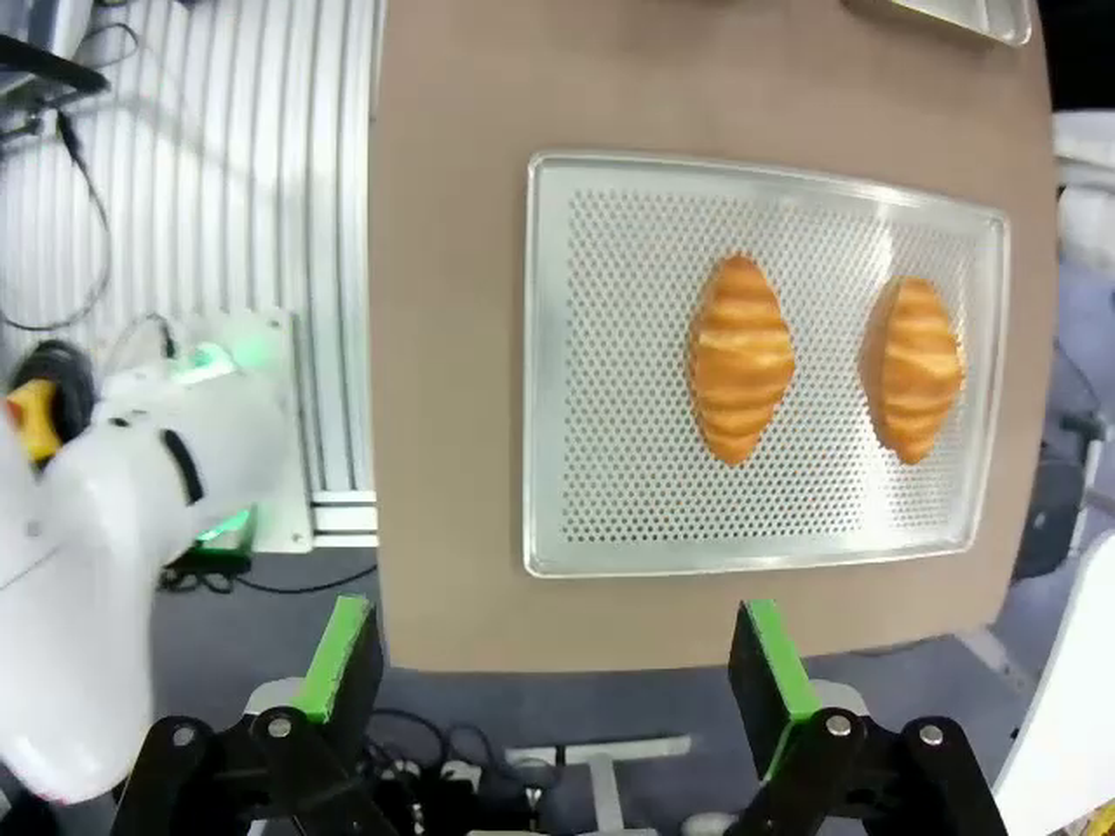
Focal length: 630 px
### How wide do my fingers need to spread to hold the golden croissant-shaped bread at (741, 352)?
0.071 m wide.

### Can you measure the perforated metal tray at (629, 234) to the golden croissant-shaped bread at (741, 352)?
Roughly 0.113 m.

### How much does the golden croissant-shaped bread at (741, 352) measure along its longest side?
Somewhere around 0.143 m.

